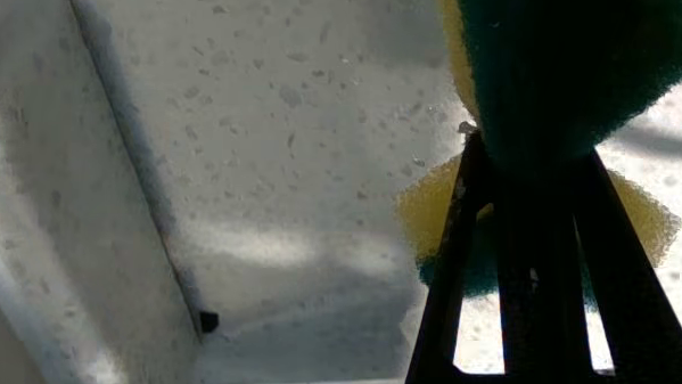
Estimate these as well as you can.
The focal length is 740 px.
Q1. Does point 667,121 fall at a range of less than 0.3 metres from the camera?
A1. Yes

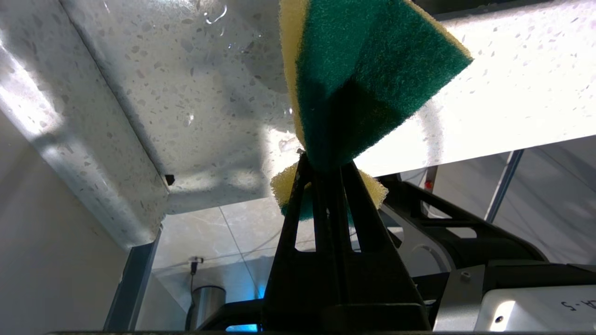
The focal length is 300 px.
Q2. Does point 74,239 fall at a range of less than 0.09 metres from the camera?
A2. No

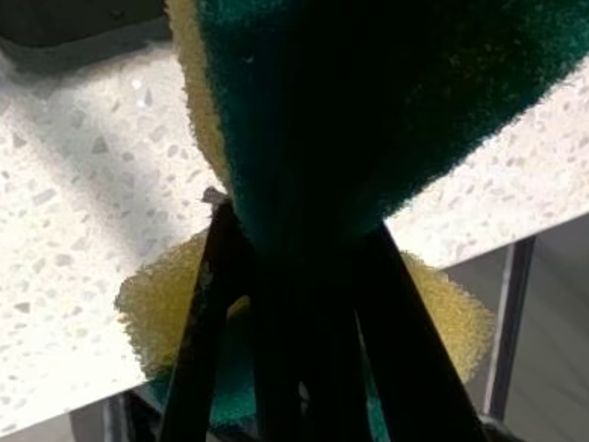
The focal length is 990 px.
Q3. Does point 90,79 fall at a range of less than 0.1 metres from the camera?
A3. No

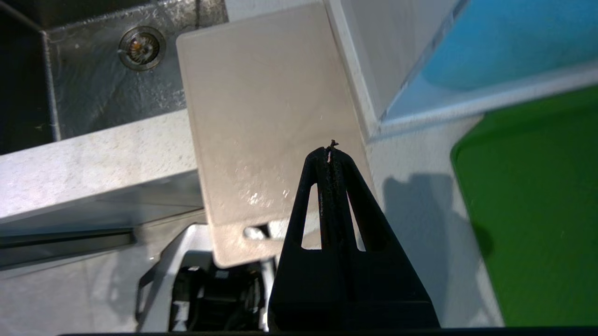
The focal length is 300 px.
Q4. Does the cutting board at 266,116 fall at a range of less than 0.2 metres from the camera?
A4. No

